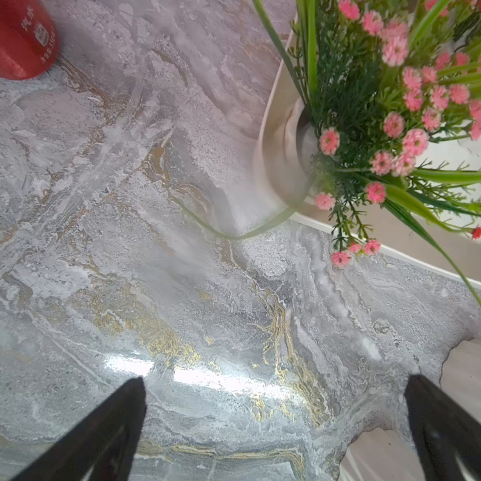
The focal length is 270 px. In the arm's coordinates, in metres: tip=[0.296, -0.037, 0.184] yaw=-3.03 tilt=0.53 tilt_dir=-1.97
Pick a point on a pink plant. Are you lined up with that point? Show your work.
Pink plant: at (329, 137)
Spot straight below the gripper: (228, 289)
Offset right in the image ≈ 0.033 m
Offset up in the image ≈ 0.093 m
Image right, in the arm's axes = (cos(yaw), sin(yaw)) = (cos(-3.03), sin(-3.03)) = (-0.994, -0.111)
Image up, in the arm's axes = (-sin(yaw), cos(yaw)) = (0.111, -0.994)
Move = offset right × image right + offset up × image up = 0.033 × (-0.994, -0.111) + 0.093 × (0.111, -0.994) = (-0.022, -0.096) m
Goal = tip + move = (0.296, -0.037) + (-0.022, -0.096) = (0.274, -0.133) m
Length of the move = √((-0.022)² + (-0.096)²) = 0.098 m
Lined up (within 0.02 m)? 0.098 ≥ 0.02, so no
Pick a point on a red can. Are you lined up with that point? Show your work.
Red can: at (3, 34)
Spot straight below the gripper: (228, 289)
Offset right in the image ≈ -0.143 m
Offset up in the image ≈ 0.168 m
Image right, in the arm's axes = (cos(yaw), sin(yaw)) = (cos(-3.03), sin(-3.03)) = (-0.994, -0.111)
Image up, in the arm's axes = (-sin(yaw), cos(yaw)) = (0.111, -0.994)
Move = offset right × image right + offset up × image up = -0.143 × (-0.994, -0.111) + 0.168 × (0.111, -0.994) = (0.161, -0.151) m
Goal = tip + move = (0.296, -0.037) + (0.161, -0.151) = (0.457, -0.188) m
Length of the move = √(0.161² + (-0.151)²) = 0.221 m
Lined up (within 0.02 m)? 0.221 ≥ 0.02, so no
